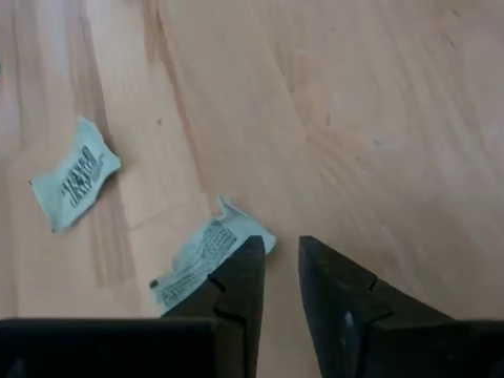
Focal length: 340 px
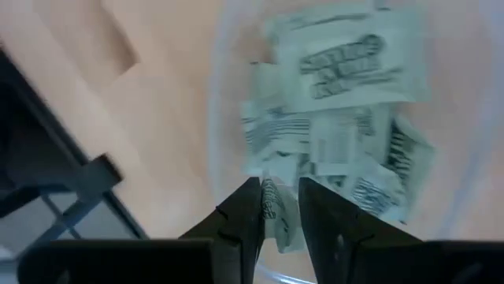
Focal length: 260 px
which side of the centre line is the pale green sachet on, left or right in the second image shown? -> Right.
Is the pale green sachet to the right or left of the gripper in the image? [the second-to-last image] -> Left.
